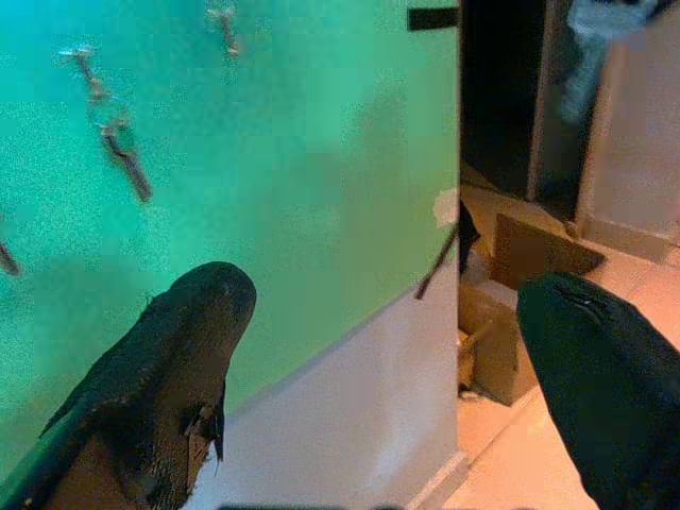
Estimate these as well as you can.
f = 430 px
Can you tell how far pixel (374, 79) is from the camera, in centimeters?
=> I'd estimate 36.2 centimeters.
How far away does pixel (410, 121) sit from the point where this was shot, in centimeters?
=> 40.8 centimeters, roughly.
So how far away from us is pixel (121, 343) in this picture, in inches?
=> Somewhere near 2.8 inches.
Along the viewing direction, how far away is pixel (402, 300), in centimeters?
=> Pixel (402, 300) sits about 51.0 centimeters away.
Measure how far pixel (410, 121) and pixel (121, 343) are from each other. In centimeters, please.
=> Around 37.8 centimeters.
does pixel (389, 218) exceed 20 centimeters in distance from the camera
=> Yes
